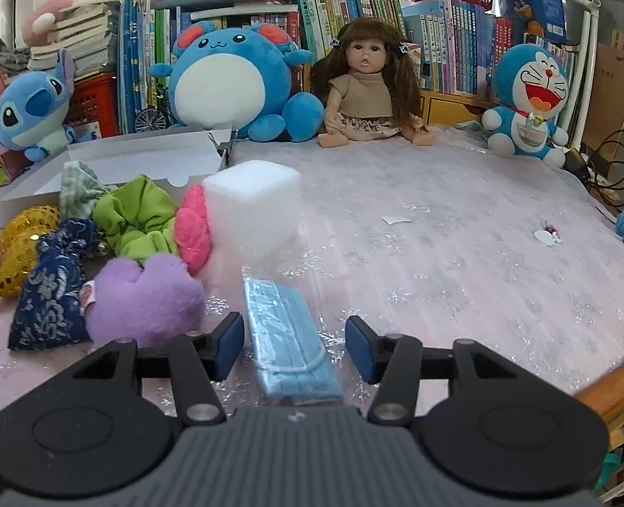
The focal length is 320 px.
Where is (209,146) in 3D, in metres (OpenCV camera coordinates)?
(-0.153, -0.159, 0.443)

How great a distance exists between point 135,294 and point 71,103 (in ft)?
1.855

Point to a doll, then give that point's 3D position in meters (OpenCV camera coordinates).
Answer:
[367, 84], at (0.094, -0.280, 0.478)

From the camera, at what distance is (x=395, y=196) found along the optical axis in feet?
1.076

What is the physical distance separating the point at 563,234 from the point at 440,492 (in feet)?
1.194

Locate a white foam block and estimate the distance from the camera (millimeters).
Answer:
(254, 209), 201 millimeters

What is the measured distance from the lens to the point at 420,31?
0.512 meters

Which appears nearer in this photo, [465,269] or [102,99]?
[465,269]

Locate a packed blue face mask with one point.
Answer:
(289, 339)

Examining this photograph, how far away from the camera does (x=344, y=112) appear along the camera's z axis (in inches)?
19.65

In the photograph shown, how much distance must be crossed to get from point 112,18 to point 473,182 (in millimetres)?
695

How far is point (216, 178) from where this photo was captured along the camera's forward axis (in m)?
0.213

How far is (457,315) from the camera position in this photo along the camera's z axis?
19.0 centimetres

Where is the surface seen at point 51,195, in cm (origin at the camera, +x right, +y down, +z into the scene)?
(-25.8, -5.5, 23.8)

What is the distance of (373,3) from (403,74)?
0.723 ft

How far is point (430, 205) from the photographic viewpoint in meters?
0.315

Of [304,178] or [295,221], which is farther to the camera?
[304,178]

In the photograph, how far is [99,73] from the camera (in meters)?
0.414

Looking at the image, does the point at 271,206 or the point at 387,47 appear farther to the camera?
the point at 387,47

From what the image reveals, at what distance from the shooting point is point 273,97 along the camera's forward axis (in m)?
0.437
